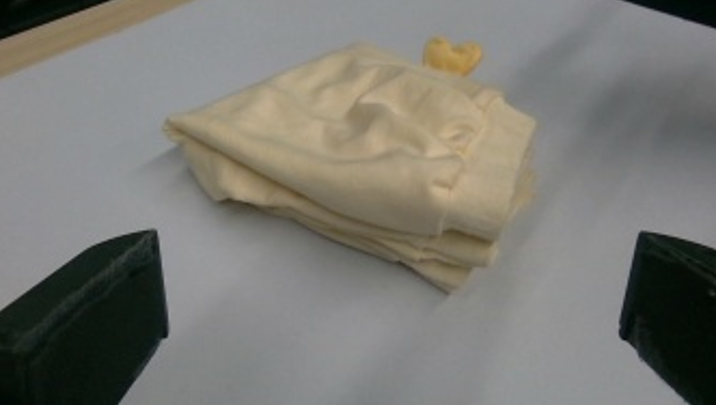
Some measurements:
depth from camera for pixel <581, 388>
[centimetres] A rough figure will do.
Approx. 22 centimetres

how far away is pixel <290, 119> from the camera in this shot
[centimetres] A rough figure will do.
Approx. 28 centimetres

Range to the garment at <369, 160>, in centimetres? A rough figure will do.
Approx. 23 centimetres

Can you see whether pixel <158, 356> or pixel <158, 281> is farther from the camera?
Pixel <158, 356>

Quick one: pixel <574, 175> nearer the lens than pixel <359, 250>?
No

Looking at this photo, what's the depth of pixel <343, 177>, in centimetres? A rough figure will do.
Approx. 23 centimetres

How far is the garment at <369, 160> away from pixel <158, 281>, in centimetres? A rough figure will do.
Approx. 16 centimetres

